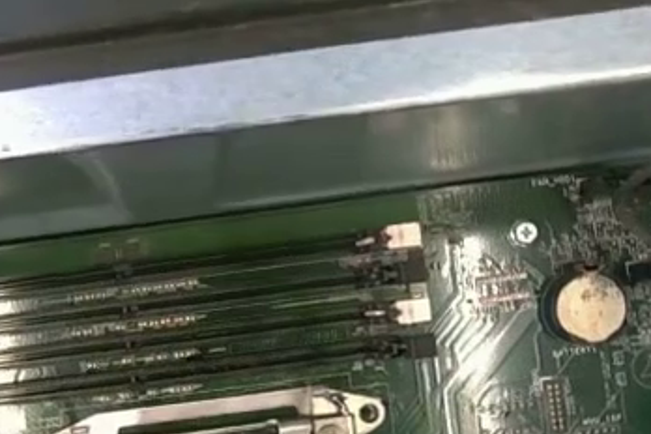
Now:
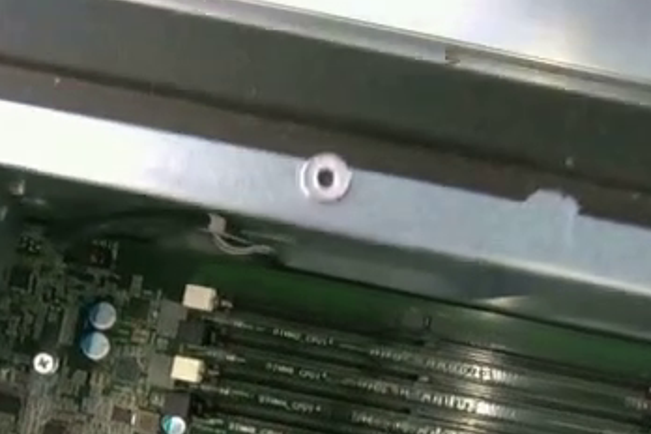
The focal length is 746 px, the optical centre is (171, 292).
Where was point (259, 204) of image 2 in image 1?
moved
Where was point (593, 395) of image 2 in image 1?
[304, 268]
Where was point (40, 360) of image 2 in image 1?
out of view
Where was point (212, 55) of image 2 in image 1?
moved
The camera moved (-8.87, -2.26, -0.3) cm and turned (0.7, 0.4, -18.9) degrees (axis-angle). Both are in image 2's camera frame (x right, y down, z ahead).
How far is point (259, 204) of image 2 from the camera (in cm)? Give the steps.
Same point in image 1: it moved, so can't triangulate
Depth by eye: about 7.5 cm
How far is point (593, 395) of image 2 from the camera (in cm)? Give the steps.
Same point in image 1: (304, 268)
Lens distortion: small
Without the rotation = (304, 268) rotated by (-0.7, -0.4, 18.9) degrees = (298, 320)
Shift in x = 298 - 593 = -295 px
Pixels from centre = 298 - 171 = 127 px
Depth = (focal length * move right - pixels from centre * move ahead) / shift = (746 * (-8.87) - 127 * (-0.3)) / (-295) = (-6617.02 - (-38.1)) / (-295) = -6578.92 / (-295) = 22.3 cm
